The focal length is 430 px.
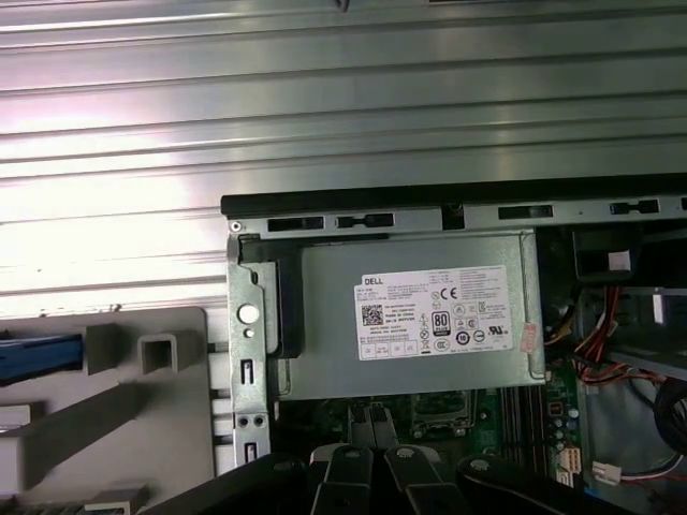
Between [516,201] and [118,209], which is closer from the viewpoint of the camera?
[516,201]

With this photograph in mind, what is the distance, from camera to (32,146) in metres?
0.376

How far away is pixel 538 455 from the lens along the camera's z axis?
0.342 m

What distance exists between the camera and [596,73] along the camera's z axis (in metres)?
0.383

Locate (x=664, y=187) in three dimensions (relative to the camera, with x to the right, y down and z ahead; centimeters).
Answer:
(15.8, -3.7, 20.7)

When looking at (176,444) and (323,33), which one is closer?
(176,444)

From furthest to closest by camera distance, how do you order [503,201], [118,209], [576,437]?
[118,209] → [576,437] → [503,201]

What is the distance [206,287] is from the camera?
1.214ft

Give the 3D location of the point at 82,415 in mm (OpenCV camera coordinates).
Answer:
(-177, 103, 284)

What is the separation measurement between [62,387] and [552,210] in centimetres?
39.5

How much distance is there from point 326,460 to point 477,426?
0.273 meters

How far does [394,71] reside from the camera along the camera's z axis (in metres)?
0.381

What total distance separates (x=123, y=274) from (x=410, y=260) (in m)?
0.276

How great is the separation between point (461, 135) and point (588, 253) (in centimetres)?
19.6

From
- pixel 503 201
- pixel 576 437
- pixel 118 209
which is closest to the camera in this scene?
pixel 503 201

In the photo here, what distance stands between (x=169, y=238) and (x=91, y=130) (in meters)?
0.122

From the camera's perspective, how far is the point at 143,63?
38.0 cm

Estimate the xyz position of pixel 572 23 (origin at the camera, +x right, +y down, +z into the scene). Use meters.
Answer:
(0.210, -0.220, 0.385)

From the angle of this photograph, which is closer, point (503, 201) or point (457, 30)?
point (503, 201)

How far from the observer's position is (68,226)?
1.221 feet

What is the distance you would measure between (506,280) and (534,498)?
0.134 metres

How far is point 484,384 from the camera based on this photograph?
211 millimetres

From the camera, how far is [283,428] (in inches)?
13.53
